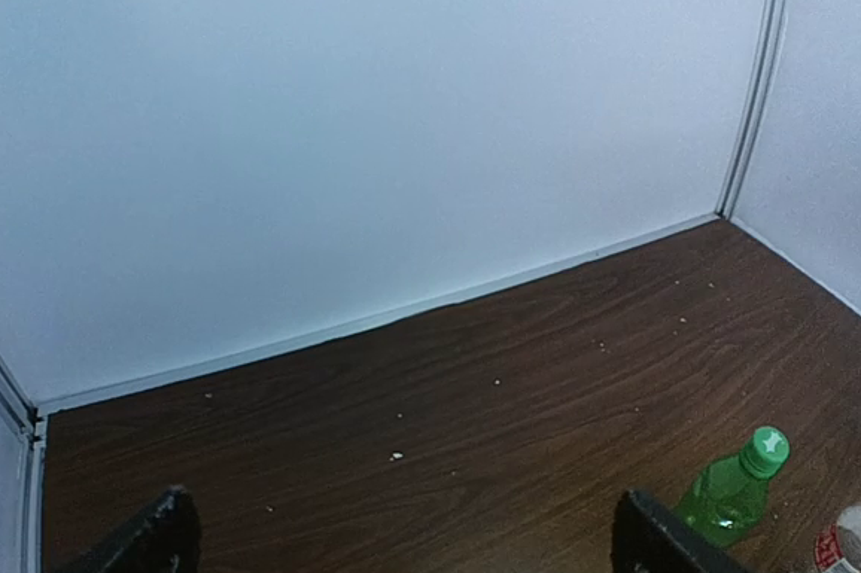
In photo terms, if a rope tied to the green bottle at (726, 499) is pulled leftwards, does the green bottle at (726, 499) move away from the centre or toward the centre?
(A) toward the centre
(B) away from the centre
(A) toward the centre
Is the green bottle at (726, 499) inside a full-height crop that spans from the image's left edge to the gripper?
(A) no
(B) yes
(A) no
